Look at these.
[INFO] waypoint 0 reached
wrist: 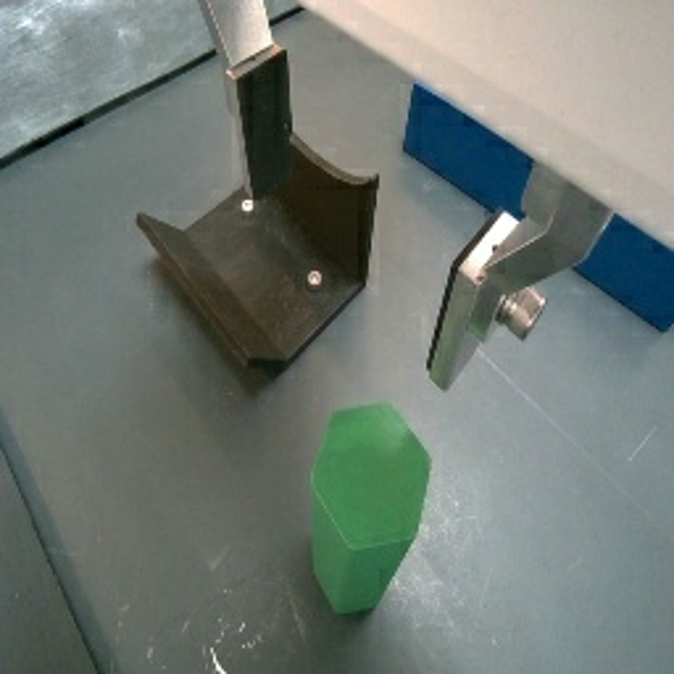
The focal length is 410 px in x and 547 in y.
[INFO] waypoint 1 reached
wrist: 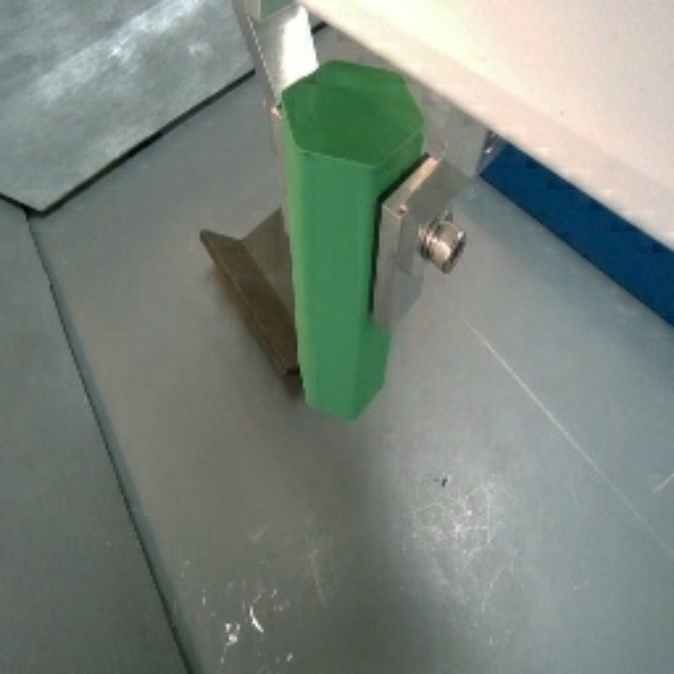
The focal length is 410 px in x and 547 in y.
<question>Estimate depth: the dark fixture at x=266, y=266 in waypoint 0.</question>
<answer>~294 mm</answer>
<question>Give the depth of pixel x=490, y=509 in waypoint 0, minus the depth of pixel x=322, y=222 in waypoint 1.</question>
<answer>114 mm</answer>
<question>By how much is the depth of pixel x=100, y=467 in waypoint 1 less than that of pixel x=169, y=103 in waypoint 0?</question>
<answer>113 mm</answer>
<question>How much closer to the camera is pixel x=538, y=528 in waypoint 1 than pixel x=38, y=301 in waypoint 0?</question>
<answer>40 mm</answer>
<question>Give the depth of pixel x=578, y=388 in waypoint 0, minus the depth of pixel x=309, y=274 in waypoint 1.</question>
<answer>136 mm</answer>
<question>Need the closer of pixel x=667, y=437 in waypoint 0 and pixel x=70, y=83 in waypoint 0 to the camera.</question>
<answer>pixel x=667, y=437 in waypoint 0</answer>
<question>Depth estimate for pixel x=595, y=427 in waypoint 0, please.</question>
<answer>~254 mm</answer>
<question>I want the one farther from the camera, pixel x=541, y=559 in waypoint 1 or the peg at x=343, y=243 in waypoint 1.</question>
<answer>pixel x=541, y=559 in waypoint 1</answer>
